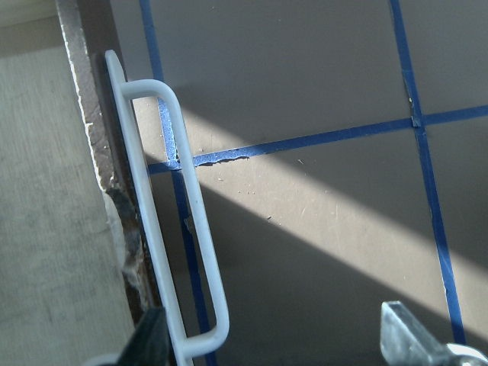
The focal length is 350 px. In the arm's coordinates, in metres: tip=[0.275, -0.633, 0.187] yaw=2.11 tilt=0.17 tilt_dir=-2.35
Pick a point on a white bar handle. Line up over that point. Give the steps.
White bar handle: pixel (195, 346)
Going straight down, the gripper lands at: (268, 254)
Error right in the picture ≈ -0.044 m
Error up in the picture ≈ -0.033 m
Picture right, in the arm's axes = (cos(yaw), sin(yaw)) = (cos(2.11), sin(2.11)) = (-0.513, 0.858)
Picture up, in the arm's axes = (-sin(yaw), cos(yaw)) = (-0.858, -0.513)
Move = error right × picture right + error up × picture up = -0.044 × (-0.513, 0.858) + (-0.033) × (-0.858, -0.513) = (0.051, -0.021) m
New position = tip + move = (0.275, -0.633) + (0.051, -0.021) = (0.326, -0.654) m
Distance to move = √(0.051² + (-0.021)²) = 0.055 m
Already lined up (within 0.02 m)? 0.055 ≥ 0.02, so no
